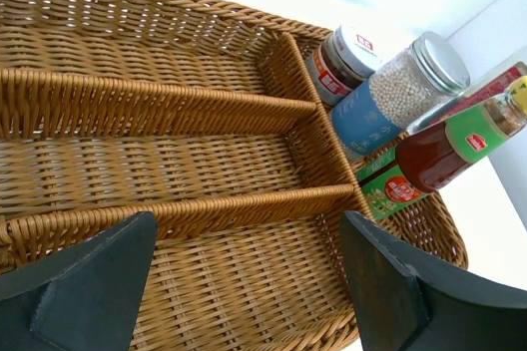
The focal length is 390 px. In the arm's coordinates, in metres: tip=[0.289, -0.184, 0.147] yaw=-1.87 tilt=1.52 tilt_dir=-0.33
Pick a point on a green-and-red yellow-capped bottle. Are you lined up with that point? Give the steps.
Green-and-red yellow-capped bottle: pixel (445, 146)
Where the gripper would land if lowered straight down: (135, 305)
Error right in the image ≈ 0.177 m
Error up in the image ≈ 0.121 m
Image right, in the arm's axes = (cos(yaw), sin(yaw)) = (cos(-1.87), sin(-1.87)) = (-0.295, -0.956)
Image up, in the arm's axes = (-sin(yaw), cos(yaw)) = (0.956, -0.295)
Move = error right × image right + error up × image up = 0.177 × (-0.295, -0.956) + 0.121 × (0.956, -0.295) = (0.063, -0.205) m
New position = tip + move = (0.289, -0.184) + (0.063, -0.205) = (0.352, -0.389) m
Length of the move = √(0.063² + (-0.205)²) = 0.214 m
Lined up (within 0.02 m)? 0.214 ≥ 0.02, so no
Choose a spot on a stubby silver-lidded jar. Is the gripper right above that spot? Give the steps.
Stubby silver-lidded jar: pixel (395, 97)
Where the gripper would land if lowered straight down: (135, 305)
Error right in the image ≈ 0.152 m
Error up in the image ≈ 0.172 m
Image right, in the arm's axes = (cos(yaw), sin(yaw)) = (cos(-1.87), sin(-1.87)) = (-0.295, -0.956)
Image up, in the arm's axes = (-sin(yaw), cos(yaw)) = (0.956, -0.295)
Move = error right × image right + error up × image up = 0.152 × (-0.295, -0.956) + 0.172 × (0.956, -0.295) = (0.120, -0.196) m
New position = tip + move = (0.289, -0.184) + (0.120, -0.196) = (0.409, -0.380) m
Length of the move = √(0.120² + (-0.196)²) = 0.230 m
Lined up (within 0.02 m)? 0.230 ≥ 0.02, so no
